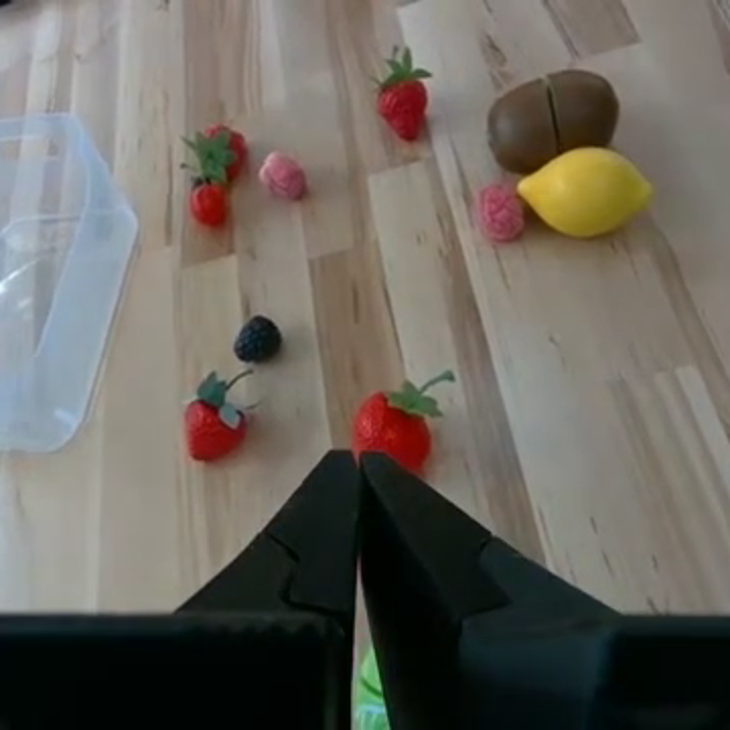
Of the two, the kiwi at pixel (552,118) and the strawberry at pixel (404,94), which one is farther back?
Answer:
The strawberry.
